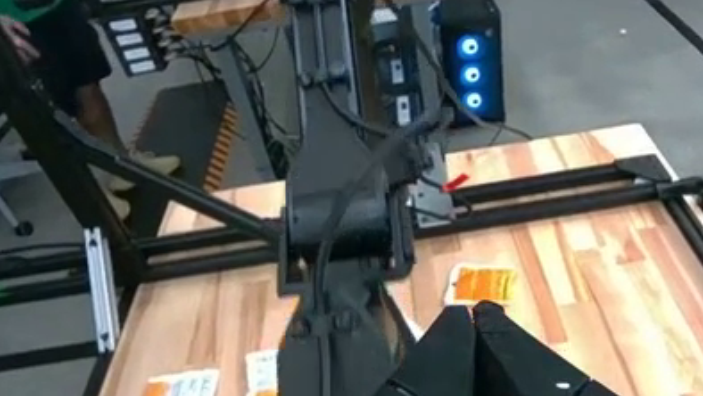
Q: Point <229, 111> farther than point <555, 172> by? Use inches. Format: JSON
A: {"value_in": 81.4}
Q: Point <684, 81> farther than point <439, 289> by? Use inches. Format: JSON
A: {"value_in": 68.6}
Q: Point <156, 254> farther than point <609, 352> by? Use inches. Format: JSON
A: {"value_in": 10.7}
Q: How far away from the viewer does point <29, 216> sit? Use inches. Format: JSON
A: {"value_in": 100.6}
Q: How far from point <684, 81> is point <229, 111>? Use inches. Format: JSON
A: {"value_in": 82.3}
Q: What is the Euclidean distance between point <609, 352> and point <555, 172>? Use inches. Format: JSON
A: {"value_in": 11.9}
